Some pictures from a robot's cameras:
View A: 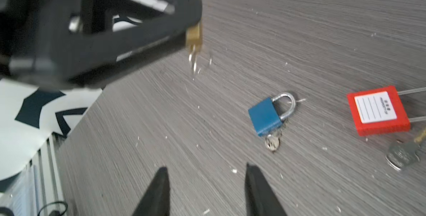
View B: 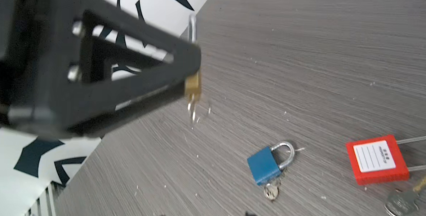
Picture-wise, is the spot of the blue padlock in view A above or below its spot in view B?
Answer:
above
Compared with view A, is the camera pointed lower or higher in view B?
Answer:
higher
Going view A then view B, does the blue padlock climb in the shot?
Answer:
no
